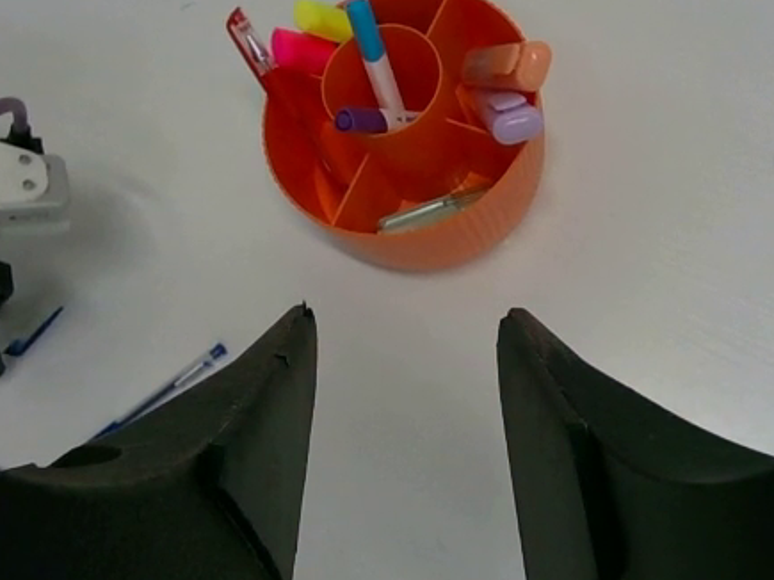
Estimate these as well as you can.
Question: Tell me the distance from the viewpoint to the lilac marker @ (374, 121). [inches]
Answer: Maybe 13.4in.

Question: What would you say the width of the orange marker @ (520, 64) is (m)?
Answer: roughly 0.020m

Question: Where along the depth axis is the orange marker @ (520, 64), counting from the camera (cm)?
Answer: Somewhere near 31.7cm.

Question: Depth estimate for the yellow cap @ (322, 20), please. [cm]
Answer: It's 37.4cm away.

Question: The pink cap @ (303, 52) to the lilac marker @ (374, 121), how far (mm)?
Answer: Roughly 69mm.

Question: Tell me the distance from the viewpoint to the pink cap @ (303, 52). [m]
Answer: About 0.377m from the camera.

